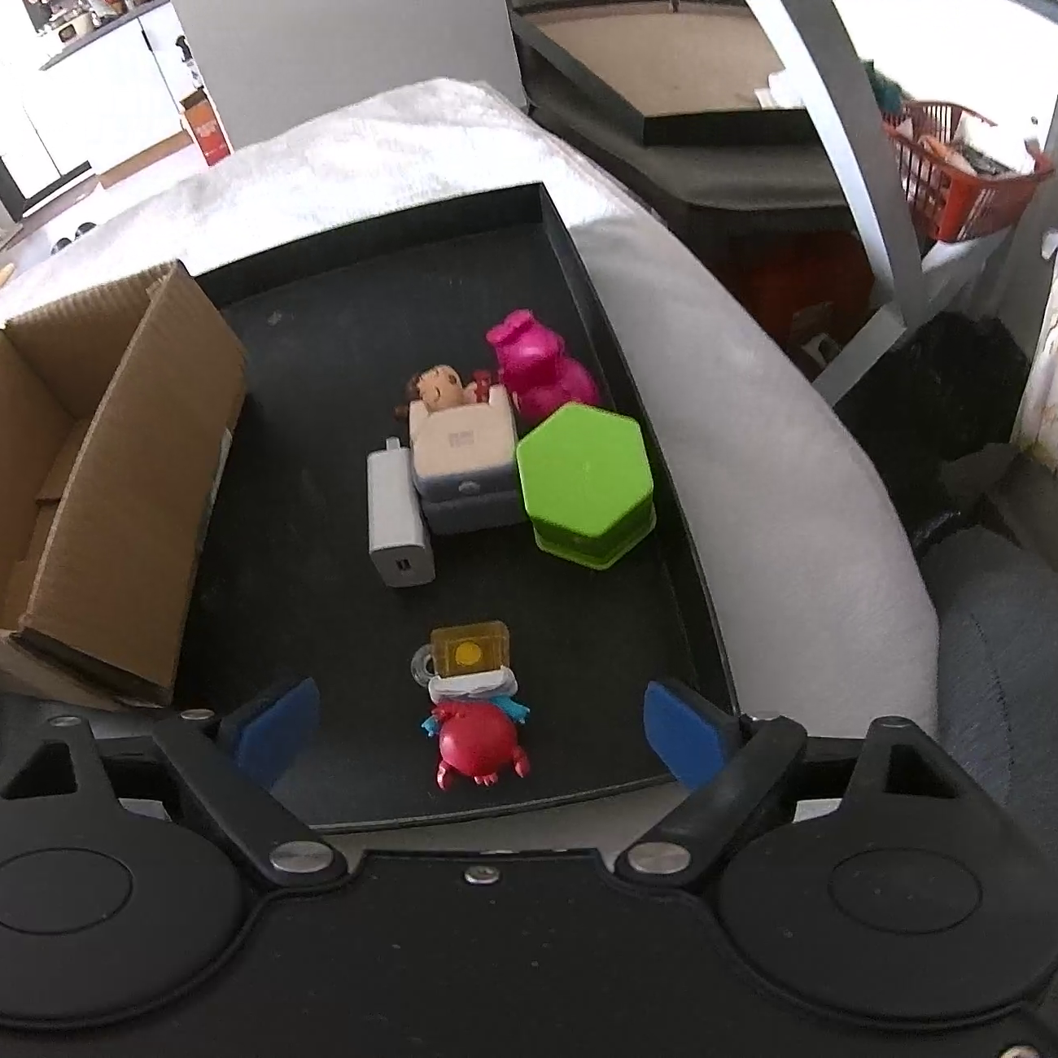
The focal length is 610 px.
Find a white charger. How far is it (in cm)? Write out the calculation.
Pixel: (397, 530)
Opposite edges: (377, 451), (409, 587)
Size in the image = √((409 - 377)² + (587 - 451)²) = 140 px
Actual size ≈ 5.0 cm
Distance from the camera = focal length × actual size / size in the image = 610 × 5.0 / 140 = 21.8 cm
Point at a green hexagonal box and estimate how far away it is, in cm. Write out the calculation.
Pixel: (584, 481)
Opposite edges: (523, 502), (651, 470)
Size in the image = √((651 - 523)² + (502 - 470)²) = 132 px
Actual size ≈ 4.1 cm
Distance from the camera = focal length × actual size / size in the image = 610 × 4.1 / 132 = 18.9 cm
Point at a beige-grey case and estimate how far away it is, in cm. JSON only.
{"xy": [461, 464], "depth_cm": 20.2}
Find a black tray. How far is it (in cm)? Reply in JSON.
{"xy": [320, 309], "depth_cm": 31.5}
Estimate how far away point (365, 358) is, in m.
0.288
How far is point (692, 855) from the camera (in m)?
0.055
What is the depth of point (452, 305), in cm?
29.6
